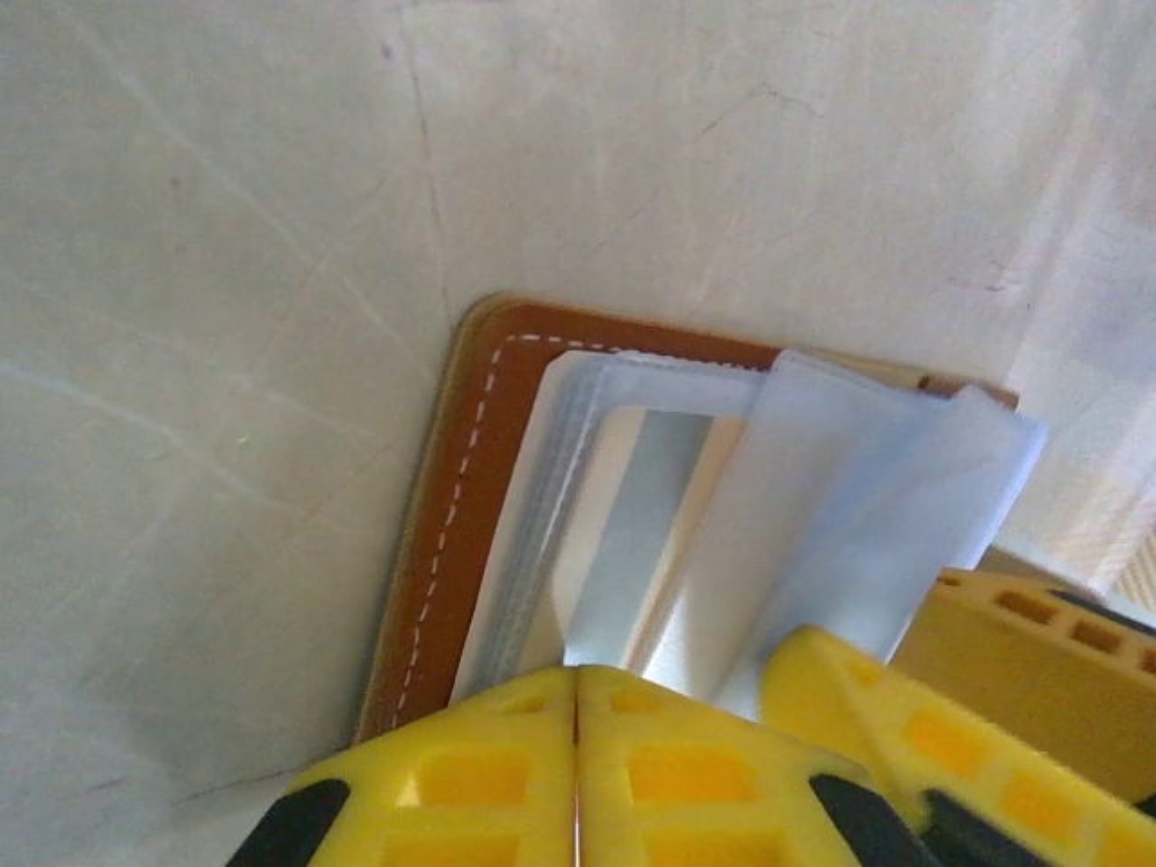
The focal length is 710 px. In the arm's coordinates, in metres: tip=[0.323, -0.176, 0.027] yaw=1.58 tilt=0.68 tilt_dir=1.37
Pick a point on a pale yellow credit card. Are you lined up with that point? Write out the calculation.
Pale yellow credit card: pixel (624, 522)
Going straight down, the gripper lands at: (537, 665)
Offset right in the image ≈ 0.014 m
Offset up in the image ≈ 0.018 m
Image right, in the arm's axes = (cos(yaw), sin(yaw)) = (cos(1.58), sin(1.58)) = (-0.009, 1.000)
Image up, in the arm's axes = (-sin(yaw), cos(yaw)) = (-1.000, -0.009)
Move = offset right × image right + offset up × image up = 0.014 × (-0.009, 1.000) + 0.018 × (-1.000, -0.009) = (-0.018, 0.014) m
New position = tip + move = (0.323, -0.176) + (-0.018, 0.014) = (0.305, -0.162) m
Length of the move = √((-0.018)² + 0.014²) = 0.023 m
Lined up (within 0.02 m)? 0.023 ≥ 0.02, so no
